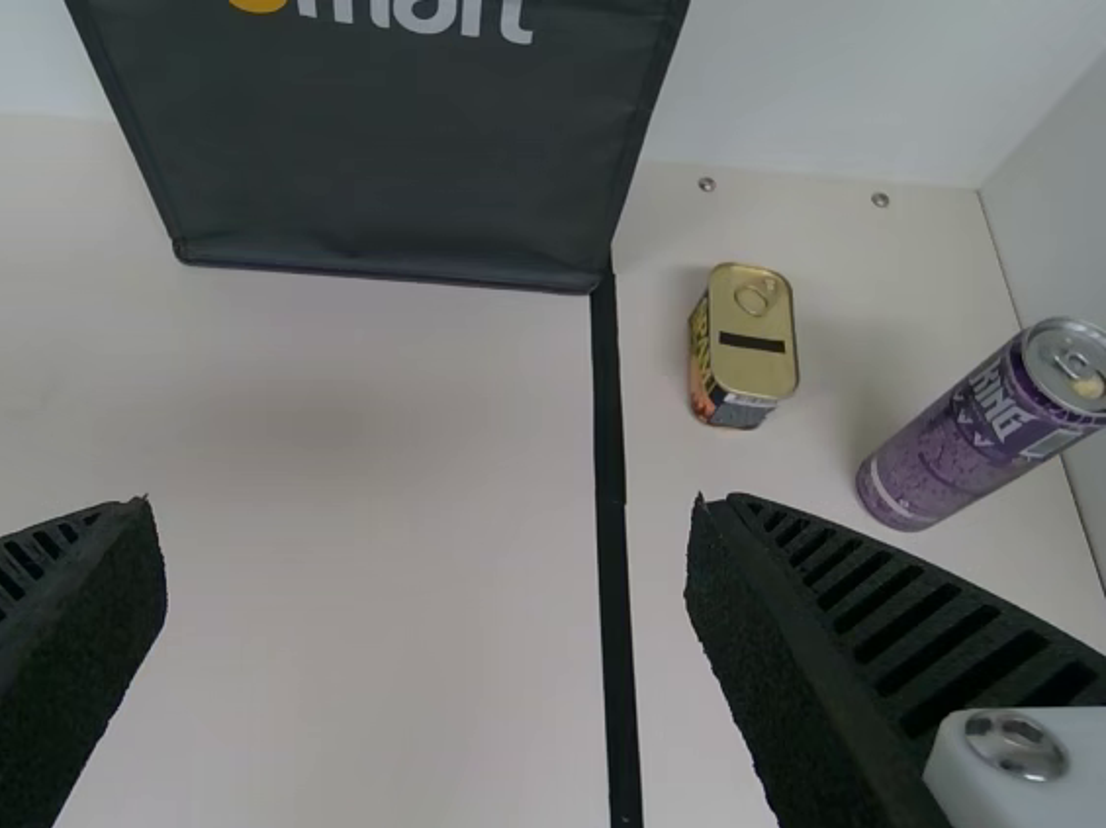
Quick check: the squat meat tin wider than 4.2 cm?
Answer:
Yes.
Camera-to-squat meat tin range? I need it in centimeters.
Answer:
About 47.6 cm.
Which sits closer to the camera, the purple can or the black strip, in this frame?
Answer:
The purple can.
